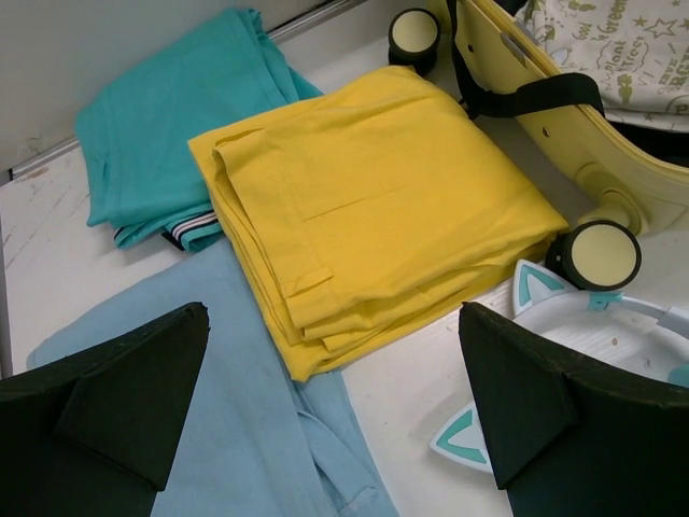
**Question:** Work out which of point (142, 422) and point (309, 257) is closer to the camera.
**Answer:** point (142, 422)

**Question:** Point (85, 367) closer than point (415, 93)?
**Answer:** Yes

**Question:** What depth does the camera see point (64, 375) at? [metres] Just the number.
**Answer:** 0.084

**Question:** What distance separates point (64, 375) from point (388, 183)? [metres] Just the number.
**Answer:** 0.333

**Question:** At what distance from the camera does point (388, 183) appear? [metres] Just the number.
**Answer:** 0.389

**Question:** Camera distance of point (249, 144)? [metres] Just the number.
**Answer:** 0.362

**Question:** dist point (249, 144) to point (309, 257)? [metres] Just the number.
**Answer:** 0.110

